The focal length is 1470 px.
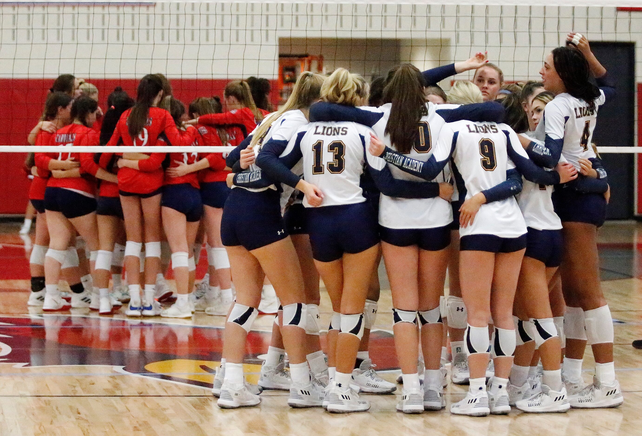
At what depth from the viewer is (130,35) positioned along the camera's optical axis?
80.9 ft

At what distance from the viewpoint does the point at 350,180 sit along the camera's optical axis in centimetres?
761

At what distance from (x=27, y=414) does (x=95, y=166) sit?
560cm

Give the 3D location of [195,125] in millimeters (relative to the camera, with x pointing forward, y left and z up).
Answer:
(13750, 1166, 864)

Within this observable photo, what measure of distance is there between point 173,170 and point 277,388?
431 centimetres

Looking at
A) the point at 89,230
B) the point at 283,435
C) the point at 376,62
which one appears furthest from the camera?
the point at 376,62

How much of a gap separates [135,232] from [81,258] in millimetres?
1588

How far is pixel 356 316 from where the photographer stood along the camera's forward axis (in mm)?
7707

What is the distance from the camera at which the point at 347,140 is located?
7.56 meters

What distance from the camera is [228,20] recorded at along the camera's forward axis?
2433cm

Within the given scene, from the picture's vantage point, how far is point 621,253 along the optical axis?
20.8 metres

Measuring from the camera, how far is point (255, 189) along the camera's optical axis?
796cm

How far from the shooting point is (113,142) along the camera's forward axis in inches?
495

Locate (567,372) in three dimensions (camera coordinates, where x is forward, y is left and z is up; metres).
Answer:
(8.50, -1.42, -0.89)

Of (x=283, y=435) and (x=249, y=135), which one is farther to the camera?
(x=249, y=135)

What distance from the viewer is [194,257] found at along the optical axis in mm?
14609

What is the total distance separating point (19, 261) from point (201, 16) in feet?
21.2

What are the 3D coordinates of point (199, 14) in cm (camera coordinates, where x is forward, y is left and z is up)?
(2100, 173, 290)

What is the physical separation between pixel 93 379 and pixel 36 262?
5120 mm

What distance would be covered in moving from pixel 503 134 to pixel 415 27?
18035mm

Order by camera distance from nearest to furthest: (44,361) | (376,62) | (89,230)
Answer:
(44,361) < (89,230) < (376,62)

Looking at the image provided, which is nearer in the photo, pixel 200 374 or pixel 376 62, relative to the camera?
pixel 200 374

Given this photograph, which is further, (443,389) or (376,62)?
(376,62)
